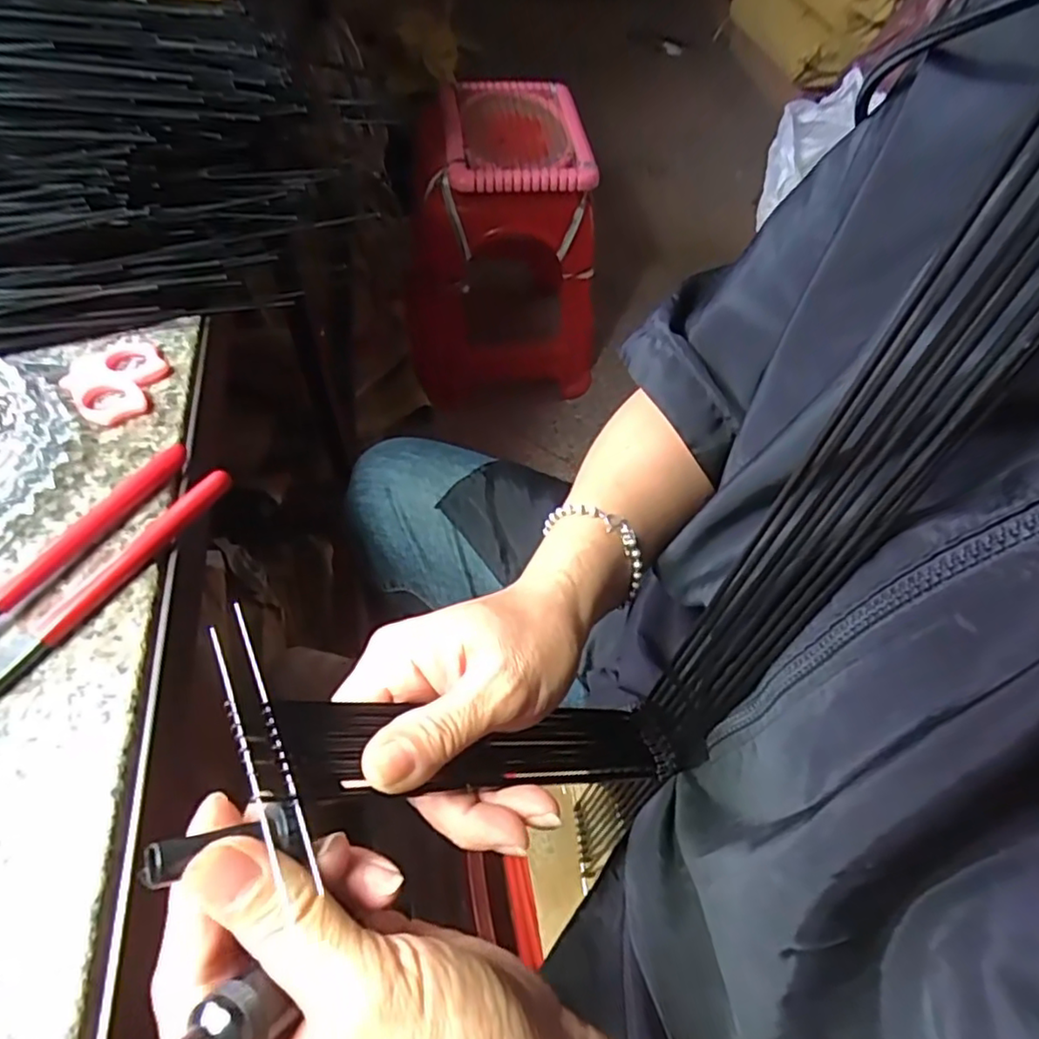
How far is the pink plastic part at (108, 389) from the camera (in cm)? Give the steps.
Edge pixels: (72, 402), (168, 361)
Actual size: about 5.9 cm
Size in pixels = sqrt((168 - 72)^2 + (402 - 361)^2) = 104 px
Focal length: about 640 px
Depth = focal length * actual size / size in pixels = 640 * 5.9 / 104 = 36.3 cm
